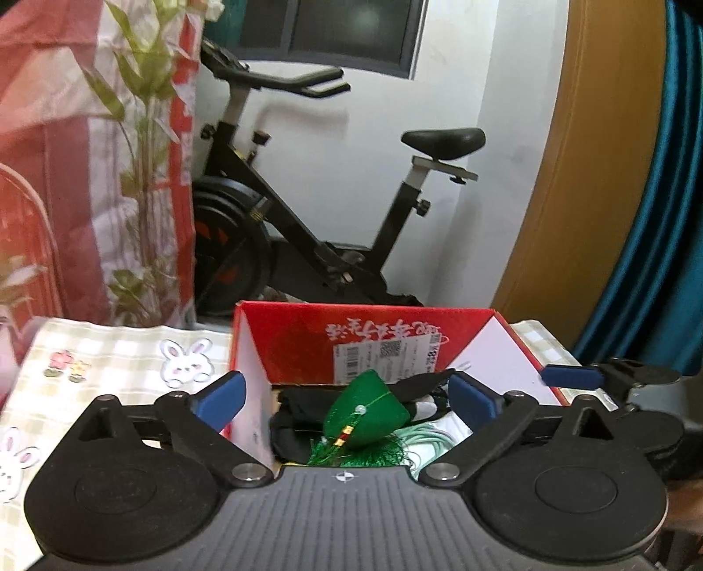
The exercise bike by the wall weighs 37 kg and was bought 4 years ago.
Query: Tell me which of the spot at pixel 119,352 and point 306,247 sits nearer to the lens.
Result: Looks like the spot at pixel 119,352.
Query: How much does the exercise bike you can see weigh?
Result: The exercise bike weighs 37 kg.
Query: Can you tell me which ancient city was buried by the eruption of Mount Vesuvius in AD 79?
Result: Pompeii was buried by the eruption of Mount Vesuvius in AD 79.
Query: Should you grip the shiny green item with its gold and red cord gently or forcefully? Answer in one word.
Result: Gently
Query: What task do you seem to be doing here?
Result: I seem to be putting items into an open box or taking them out of it.
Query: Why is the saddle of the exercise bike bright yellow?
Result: The saddle of the exercise bike is actually black, not yellow.
